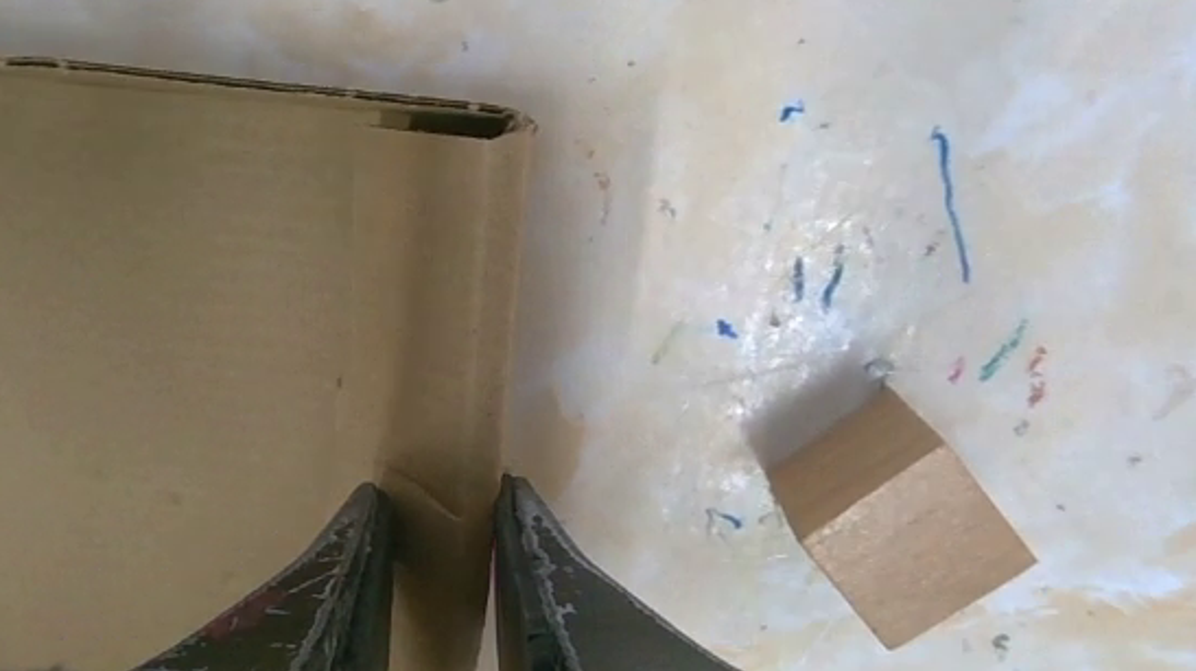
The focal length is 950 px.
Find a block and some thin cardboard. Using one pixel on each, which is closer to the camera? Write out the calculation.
Block: at (910, 540), depth ≈ 13.5 cm
Thin cardboard: at (9, 322), depth ≈ 16.2 cm
Compare the depths: 13.5 < 16.2
Answer: block
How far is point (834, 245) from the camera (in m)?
0.149
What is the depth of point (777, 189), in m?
0.148
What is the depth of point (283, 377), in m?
0.160
